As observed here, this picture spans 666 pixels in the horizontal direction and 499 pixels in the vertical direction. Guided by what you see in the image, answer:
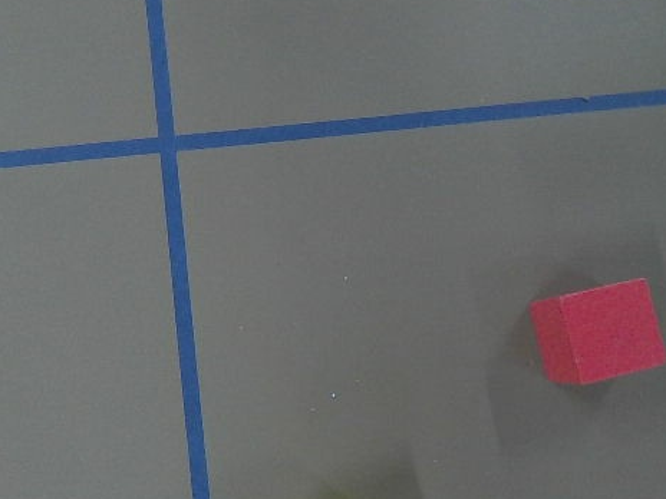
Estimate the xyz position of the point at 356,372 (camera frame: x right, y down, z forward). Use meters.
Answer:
(0.014, 0.075, 0.404)

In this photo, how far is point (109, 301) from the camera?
0.40 metres

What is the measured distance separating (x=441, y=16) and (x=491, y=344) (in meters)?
0.21

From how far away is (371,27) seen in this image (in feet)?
1.43

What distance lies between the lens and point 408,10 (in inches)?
17.26

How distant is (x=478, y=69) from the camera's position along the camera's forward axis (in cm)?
43.6

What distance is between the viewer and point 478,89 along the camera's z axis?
43.4 cm

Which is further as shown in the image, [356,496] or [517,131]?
[517,131]

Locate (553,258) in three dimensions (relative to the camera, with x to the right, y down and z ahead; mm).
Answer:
(138, 6, 422)

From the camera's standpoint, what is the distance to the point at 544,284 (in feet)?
1.38

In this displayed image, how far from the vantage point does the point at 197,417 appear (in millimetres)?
394

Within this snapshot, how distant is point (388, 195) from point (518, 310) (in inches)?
4.26

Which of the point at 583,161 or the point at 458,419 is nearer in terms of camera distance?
the point at 458,419

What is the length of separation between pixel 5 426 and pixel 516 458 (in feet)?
1.01

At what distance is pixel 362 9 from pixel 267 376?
242 millimetres

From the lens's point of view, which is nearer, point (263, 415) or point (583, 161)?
point (263, 415)

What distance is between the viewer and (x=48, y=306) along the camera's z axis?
0.40 metres

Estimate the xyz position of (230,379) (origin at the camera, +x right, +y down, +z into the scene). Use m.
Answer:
(-0.062, 0.079, 0.398)

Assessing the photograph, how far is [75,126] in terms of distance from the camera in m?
0.41

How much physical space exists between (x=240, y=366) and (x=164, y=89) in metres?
0.18

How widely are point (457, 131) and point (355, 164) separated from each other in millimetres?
69
